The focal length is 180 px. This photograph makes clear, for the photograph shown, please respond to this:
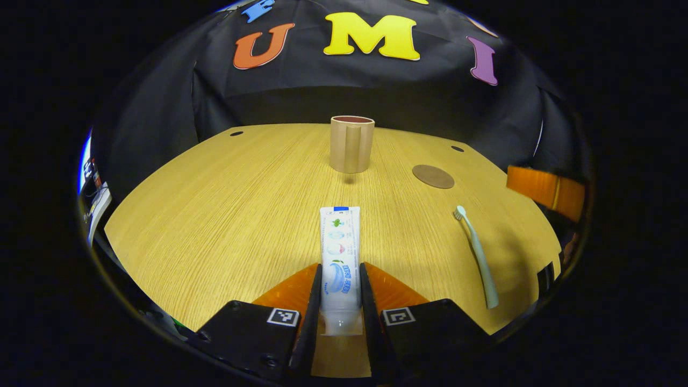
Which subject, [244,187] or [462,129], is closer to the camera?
[244,187]

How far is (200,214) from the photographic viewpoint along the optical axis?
0.191 meters

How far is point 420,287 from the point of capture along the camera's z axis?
136 millimetres

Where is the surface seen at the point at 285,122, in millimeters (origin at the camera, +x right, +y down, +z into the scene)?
(-221, -333, 585)

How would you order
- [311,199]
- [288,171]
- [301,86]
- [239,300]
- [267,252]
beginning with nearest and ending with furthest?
[239,300] < [267,252] < [311,199] < [288,171] < [301,86]

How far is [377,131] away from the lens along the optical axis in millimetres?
538

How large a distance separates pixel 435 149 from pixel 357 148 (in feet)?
1.091

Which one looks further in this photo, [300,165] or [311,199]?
[300,165]

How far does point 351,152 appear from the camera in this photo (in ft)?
0.828

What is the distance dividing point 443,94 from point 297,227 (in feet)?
2.213

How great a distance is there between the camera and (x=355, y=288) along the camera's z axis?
11.0cm

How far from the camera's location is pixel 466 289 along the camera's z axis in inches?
4.98

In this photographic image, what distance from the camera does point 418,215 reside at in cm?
22.1

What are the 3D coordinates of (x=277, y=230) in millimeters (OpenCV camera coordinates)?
(-76, 43, 189)

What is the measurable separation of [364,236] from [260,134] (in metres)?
0.498

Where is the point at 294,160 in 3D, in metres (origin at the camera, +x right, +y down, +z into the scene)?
(-0.097, -0.085, 0.330)

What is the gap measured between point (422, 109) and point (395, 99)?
0.108 metres

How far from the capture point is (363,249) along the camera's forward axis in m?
0.176

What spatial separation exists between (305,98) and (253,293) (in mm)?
643

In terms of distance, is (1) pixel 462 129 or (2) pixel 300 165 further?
(1) pixel 462 129

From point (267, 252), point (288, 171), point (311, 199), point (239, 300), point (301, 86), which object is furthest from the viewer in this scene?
point (301, 86)

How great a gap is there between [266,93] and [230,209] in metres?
0.560

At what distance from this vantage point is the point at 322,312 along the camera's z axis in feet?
0.315
